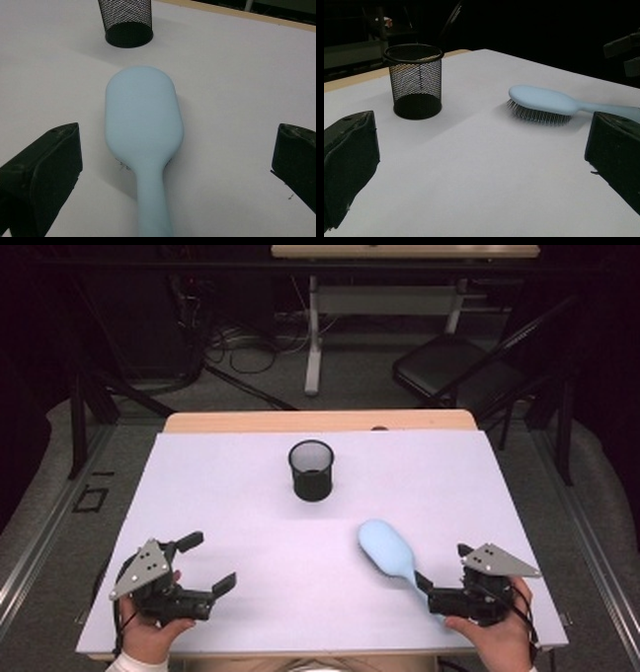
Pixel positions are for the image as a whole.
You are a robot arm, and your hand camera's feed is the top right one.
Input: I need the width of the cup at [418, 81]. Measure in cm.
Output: 7.4 centimeters
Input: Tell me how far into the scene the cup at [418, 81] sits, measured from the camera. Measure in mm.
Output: 312 millimeters
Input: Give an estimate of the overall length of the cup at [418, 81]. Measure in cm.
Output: 12.7 centimeters
